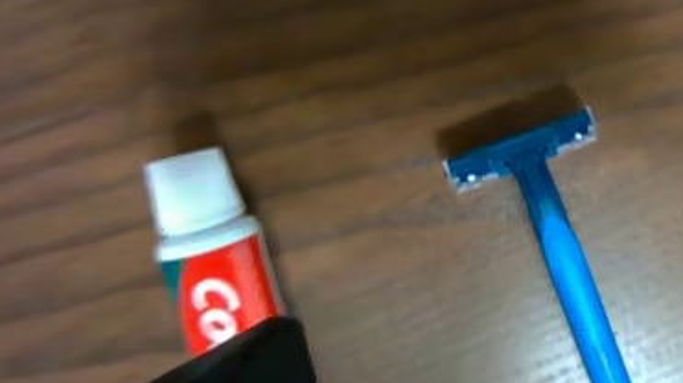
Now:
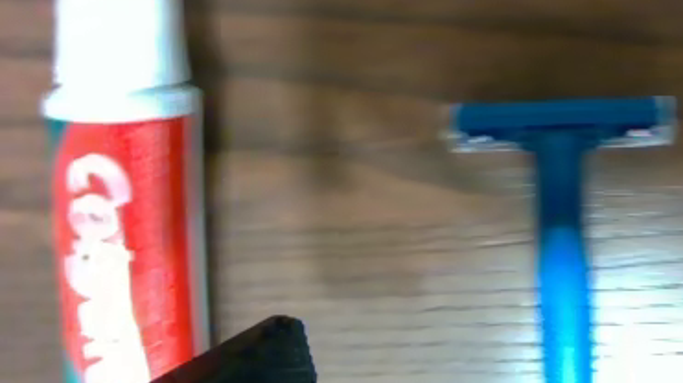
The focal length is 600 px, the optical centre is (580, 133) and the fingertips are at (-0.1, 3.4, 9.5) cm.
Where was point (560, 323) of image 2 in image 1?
[573, 289]
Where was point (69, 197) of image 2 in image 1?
[197, 315]
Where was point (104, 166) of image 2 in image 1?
[215, 285]
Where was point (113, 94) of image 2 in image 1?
[204, 232]
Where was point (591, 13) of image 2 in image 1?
[517, 68]
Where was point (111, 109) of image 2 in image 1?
[208, 242]
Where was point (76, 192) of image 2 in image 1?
[201, 310]
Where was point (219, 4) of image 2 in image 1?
[238, 152]
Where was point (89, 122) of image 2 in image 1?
[196, 255]
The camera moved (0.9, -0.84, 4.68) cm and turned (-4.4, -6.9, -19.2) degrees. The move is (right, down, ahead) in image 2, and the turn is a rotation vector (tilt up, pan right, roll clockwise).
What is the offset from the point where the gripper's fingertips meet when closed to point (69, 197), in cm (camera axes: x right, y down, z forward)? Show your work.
In image 1: (197, 315)
Lens distortion: small
With the camera's turn undone = (197, 315) rotated by (4.4, 6.9, 19.2) degrees = (267, 143)
Disparity in x = 267 − 69 = 198 px
Pixels from centre = 267 − 580 = -313 px
Depth = (focal length × move right − pixels from centre × move ahead) / disparity = (600 × 0.9 − (-313) × 4.68) / 198 = (540 − (-1464.84)) / 198 = 2004.84 / 198 = 10.1 cm
Right of the camera = (x − centre x) × depth / focal length = (69 − 580) × 10.1 / 600 = -8.6 cm
Down from the camera = (y − centre y) × depth / focal length = (197 − 133) × 10.1 / 600 = 1.1 cm
From the fingertips = (right, down, depth) − fingertips = (-8.6, 1.1, 10.1) − (-0.1, 3.4, 9.5) = (-8.5, -2.3, 0.6) cm
Between the fingers? no
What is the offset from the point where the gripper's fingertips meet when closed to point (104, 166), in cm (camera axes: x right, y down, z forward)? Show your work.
In image 1: (215, 285)
Lens distortion: small
With the camera's turn undone = (215, 285) rotated by (4.4, 6.9, 19.2) degrees = (290, 123)
Disparity in x = 290 − 104 = 186 px
Pixels from centre = 290 − 580 = -290 px
Depth = (focal length × move right − pixels from centre × move ahead) / disparity = (600 × 0.9 − (-290) × 4.68) / 186 = (540 − (-1357.2)) / 186 = 1897.2 / 186 = 10.2 cm
Right of the camera = (x − centre x) × depth / focal length = (104 − 580) × 10.2 / 600 = -8.1 cm
Down from the camera = (y − centre y) × depth / focal length = (166 − 133) × 10.2 / 600 = 0.6 cm
From the fingertips = (right, down, depth) − fingertips = (-8.1, 0.6, 10.2) − (-0.1, 3.4, 9.5) = (-8.0, -2.8, 0.7) cm
Between the fingers? no
